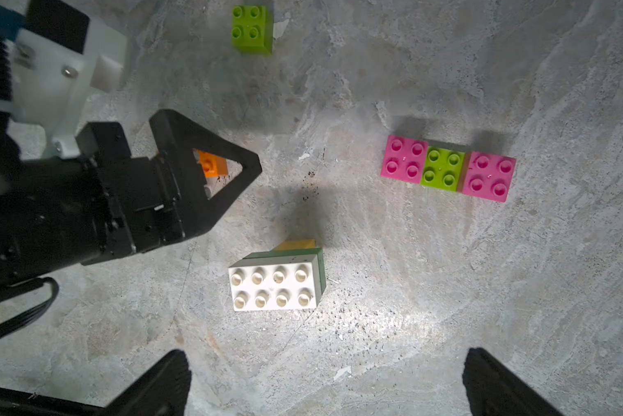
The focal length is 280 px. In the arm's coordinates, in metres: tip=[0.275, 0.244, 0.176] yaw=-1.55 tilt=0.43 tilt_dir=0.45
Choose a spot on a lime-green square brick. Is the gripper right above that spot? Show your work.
Lime-green square brick: at (253, 20)
Spot straight below the gripper: (357, 250)
Error right in the picture ~ -0.093 m
Error up in the picture ~ 0.191 m
Picture right, in the arm's axes = (cos(yaw), sin(yaw)) = (cos(-1.55), sin(-1.55)) = (0.021, -1.000)
Picture up, in the arm's axes = (-sin(yaw), cos(yaw)) = (1.000, 0.021)
Move = error right * picture right + error up * picture up = -0.093 * (0.021, -1.000) + 0.191 * (1.000, 0.021) = (0.189, 0.097) m
New position = tip + move = (0.275, 0.244) + (0.189, 0.097) = (0.464, 0.341) m
Distance to move = sqrt(0.189**2 + 0.097**2) = 0.212 m
Lined up (within 0.02 m)? 0.212 >= 0.02, so no
